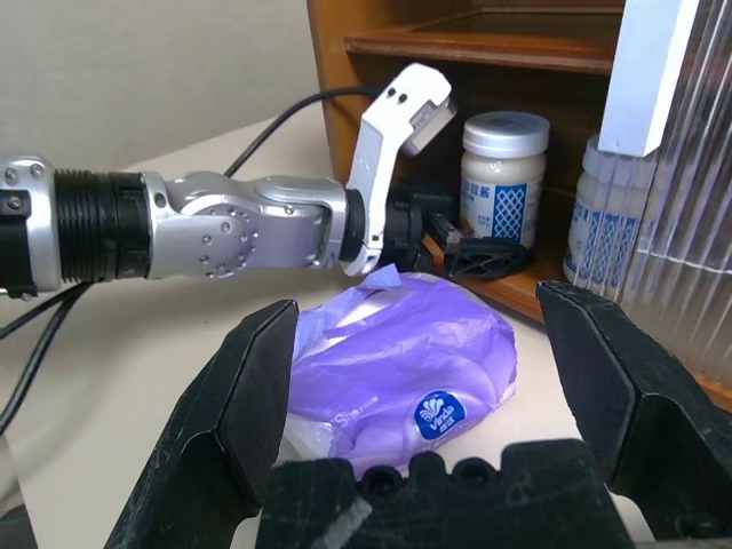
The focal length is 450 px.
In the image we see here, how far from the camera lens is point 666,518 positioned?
0.066 m

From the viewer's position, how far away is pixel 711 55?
168 mm

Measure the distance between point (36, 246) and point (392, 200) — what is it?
0.181 metres

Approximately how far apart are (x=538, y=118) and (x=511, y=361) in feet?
0.474

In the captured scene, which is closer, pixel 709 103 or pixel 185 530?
pixel 185 530

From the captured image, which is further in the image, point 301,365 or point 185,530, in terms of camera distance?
point 301,365

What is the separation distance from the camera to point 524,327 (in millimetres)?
299

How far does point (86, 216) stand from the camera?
0.198m

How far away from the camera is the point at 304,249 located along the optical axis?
26.0 centimetres

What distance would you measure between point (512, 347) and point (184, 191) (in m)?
0.180

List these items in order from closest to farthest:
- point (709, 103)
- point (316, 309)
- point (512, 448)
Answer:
point (512, 448) < point (709, 103) < point (316, 309)

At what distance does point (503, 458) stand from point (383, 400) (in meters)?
0.145

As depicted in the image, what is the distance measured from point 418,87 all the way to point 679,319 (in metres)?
0.175

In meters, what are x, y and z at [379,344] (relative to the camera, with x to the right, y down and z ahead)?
(0.007, 0.036, 0.219)

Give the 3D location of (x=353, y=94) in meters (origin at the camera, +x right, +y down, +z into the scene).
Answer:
(-0.007, -0.124, 0.314)

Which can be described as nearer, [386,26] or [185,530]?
[185,530]

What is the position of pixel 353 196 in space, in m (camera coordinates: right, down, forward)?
(-0.006, -0.044, 0.260)

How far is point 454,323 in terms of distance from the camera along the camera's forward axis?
0.719 feet

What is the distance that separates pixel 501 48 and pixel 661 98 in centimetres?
7.7

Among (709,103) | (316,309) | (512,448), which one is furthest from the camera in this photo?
(316,309)

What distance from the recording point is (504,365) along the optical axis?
215mm

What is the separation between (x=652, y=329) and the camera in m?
0.229

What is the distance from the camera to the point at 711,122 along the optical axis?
0.177 metres
